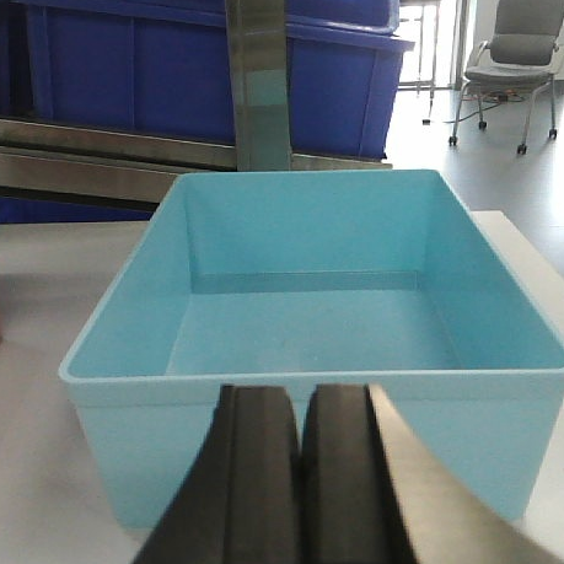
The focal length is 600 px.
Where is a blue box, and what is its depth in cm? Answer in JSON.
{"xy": [296, 282], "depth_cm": 58.1}
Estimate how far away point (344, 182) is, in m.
0.558
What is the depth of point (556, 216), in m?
2.797
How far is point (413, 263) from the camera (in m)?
0.590
